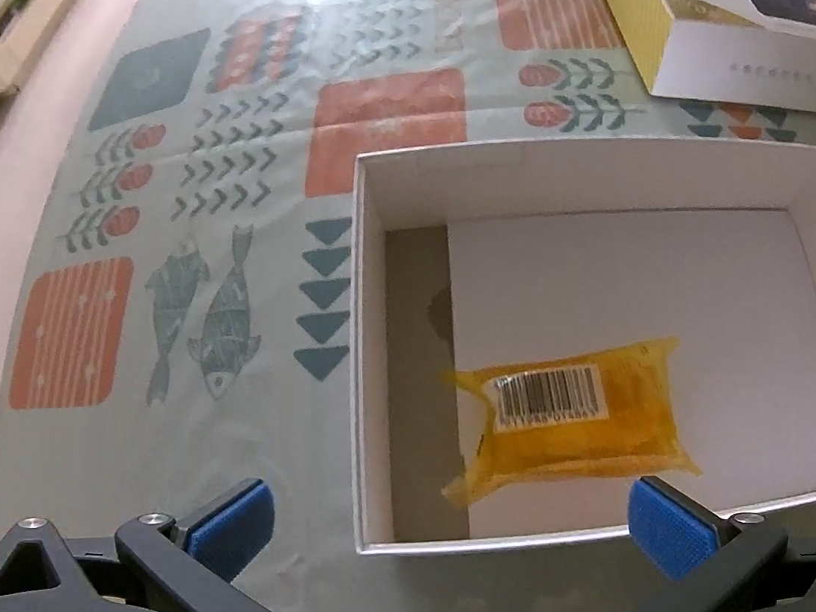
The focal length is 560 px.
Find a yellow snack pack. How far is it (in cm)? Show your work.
Position in the image: (593, 414)
Edge pixels: (554, 360), (570, 476)
Apparent span = √((570 - 554)² + (476 - 360)²) = 117 px
True span ≈ 4.9 cm
Depth = focal length × true span / apparent span = 560 × 4.9 / 117 = 23.5 cm
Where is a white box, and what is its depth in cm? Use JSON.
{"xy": [763, 364], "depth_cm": 26.2}
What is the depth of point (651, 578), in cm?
24.0
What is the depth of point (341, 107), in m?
0.35
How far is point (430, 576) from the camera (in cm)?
24.8
